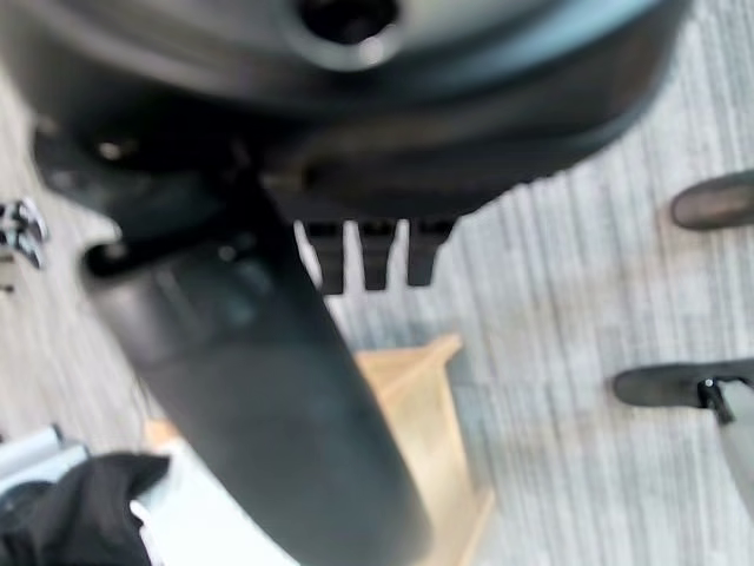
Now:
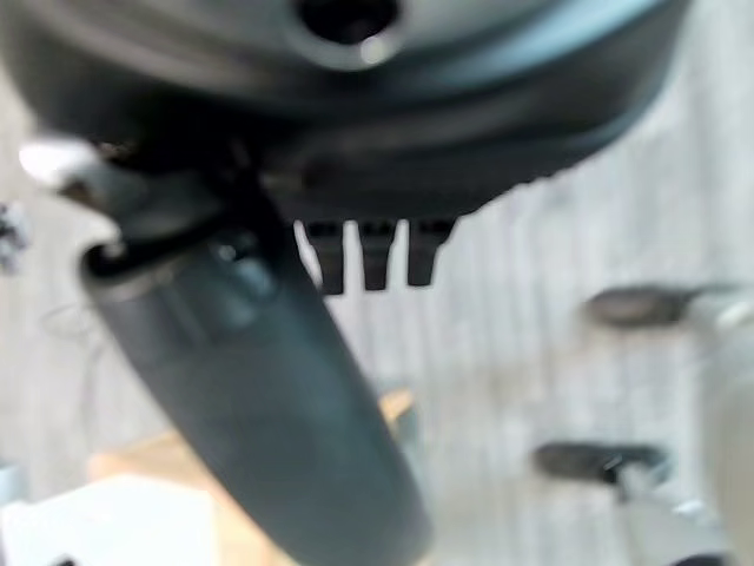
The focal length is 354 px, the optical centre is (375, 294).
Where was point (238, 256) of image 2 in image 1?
on the gripper
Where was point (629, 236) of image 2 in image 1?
[720, 112]
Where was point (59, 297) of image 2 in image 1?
hidden
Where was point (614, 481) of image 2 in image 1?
[707, 404]
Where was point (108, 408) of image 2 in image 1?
hidden
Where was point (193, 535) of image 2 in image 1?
hidden
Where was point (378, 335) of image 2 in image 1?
hidden
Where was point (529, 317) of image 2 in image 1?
[595, 232]
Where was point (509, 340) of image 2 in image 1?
[572, 261]
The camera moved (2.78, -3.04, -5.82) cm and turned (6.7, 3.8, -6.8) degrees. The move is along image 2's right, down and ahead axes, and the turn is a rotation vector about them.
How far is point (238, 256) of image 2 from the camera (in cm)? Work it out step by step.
In image 1: it moves with the camera, so can't triangulate
Depth by eye: about 5.7 cm
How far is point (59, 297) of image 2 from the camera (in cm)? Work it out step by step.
In image 1: hidden, so can't triangulate
Depth by eye: about 120.3 cm
